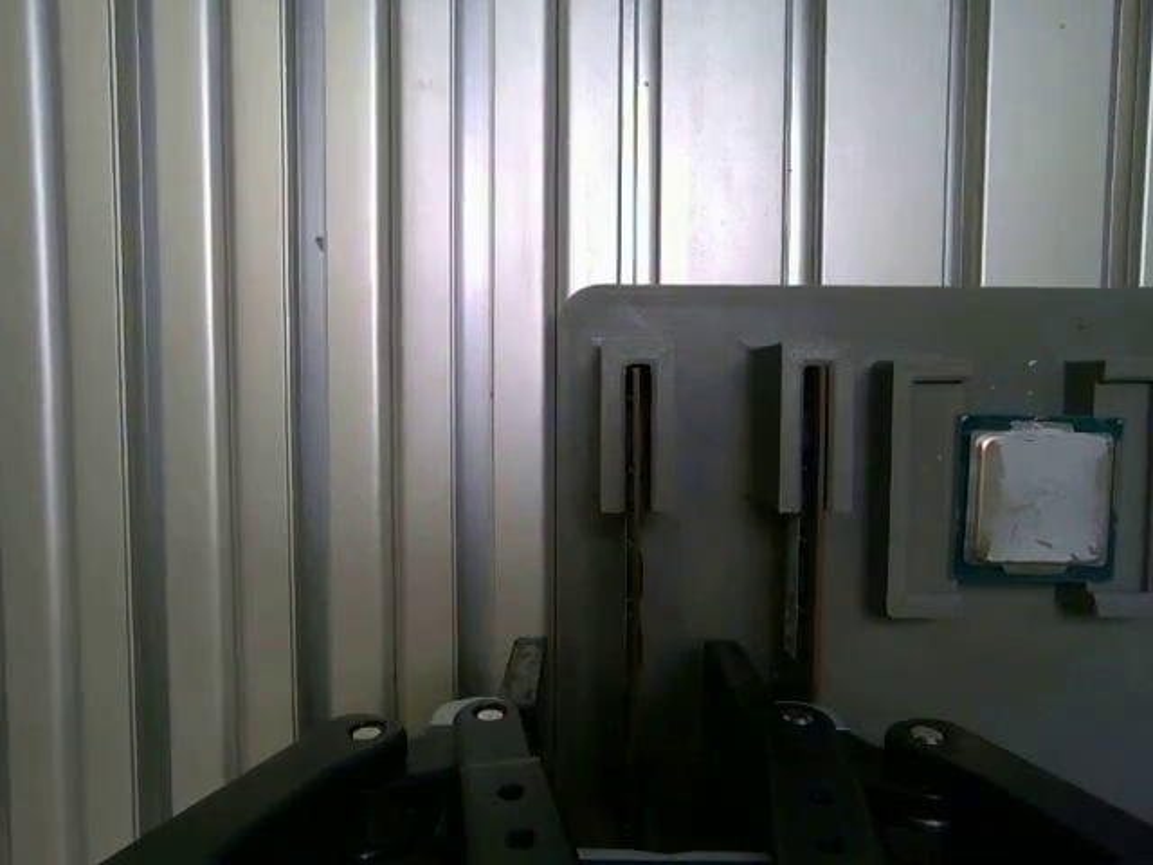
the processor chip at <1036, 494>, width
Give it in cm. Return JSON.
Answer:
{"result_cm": 3.4}
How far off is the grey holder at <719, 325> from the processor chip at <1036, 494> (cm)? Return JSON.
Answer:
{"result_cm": 7.8}
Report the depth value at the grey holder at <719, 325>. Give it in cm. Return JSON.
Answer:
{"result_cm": 16.0}
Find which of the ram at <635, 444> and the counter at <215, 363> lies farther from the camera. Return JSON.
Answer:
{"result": "counter"}
